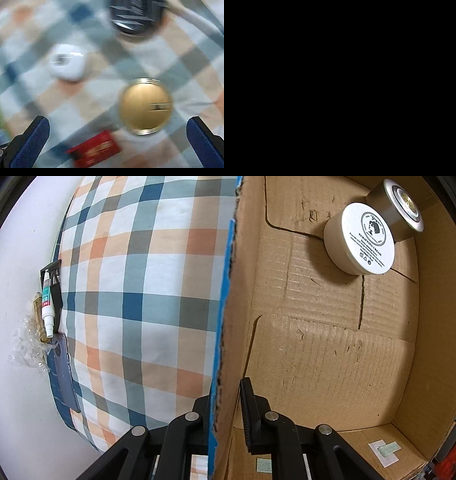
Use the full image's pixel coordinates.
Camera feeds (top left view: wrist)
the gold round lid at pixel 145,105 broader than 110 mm No
